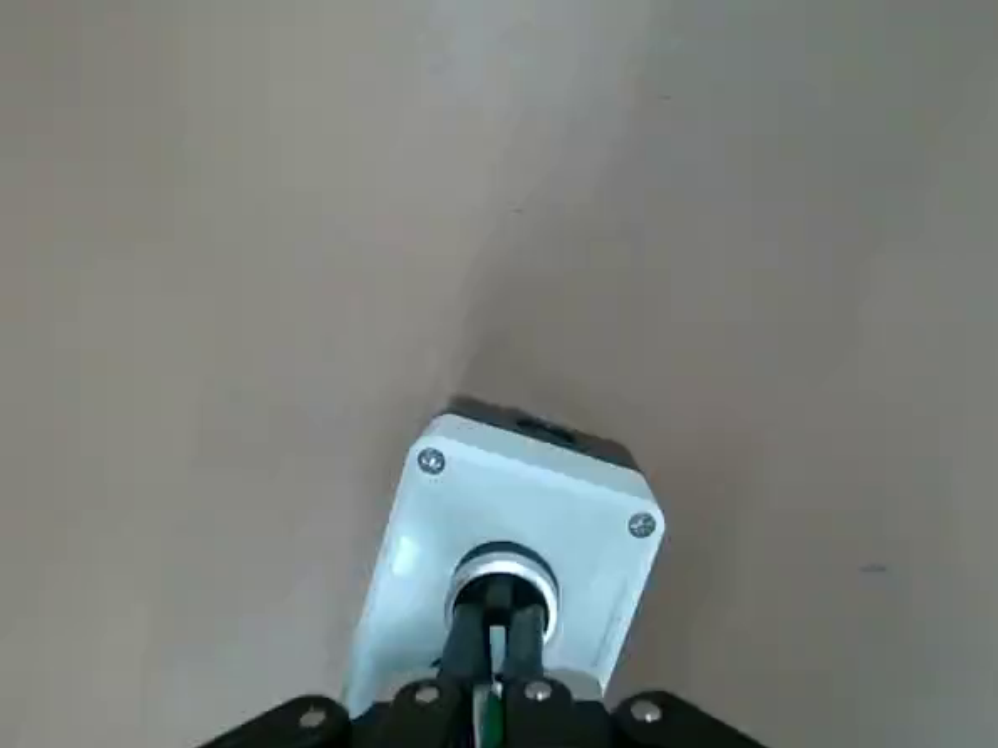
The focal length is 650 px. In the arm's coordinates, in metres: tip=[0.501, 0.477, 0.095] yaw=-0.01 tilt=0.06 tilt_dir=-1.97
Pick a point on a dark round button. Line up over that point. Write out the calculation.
Dark round button: at (500, 582)
Where the gripper would land: (521, 515)
Offset right in the image ~ 0.000 m
Offset up in the image ~ 0.011 m (measured in the arm's xy plane; from this camera angle, the point appears below the landing spot)
Image right, in the arm's axes = (cos(yaw), sin(yaw)) = (cos(-0.01), sin(-0.01)) = (1.000, -0.010)
Image up, in the arm's axes = (-sin(yaw), cos(yaw)) = (0.010, 1.000)
Move = offset right * image right + offset up * image up = 0.000 * (1.000, -0.010) + 0.011 * (0.010, 1.000) = (0.000, 0.011) m
Target = tip + move = (0.501, 0.477) + (0.000, 0.011) = (0.501, 0.488) m
Length of the move = sqrt(0.000**2 + 0.011**2) = 0.011 m
Lined up already (within 0.02 m)? 0.011 < 0.02, so yes
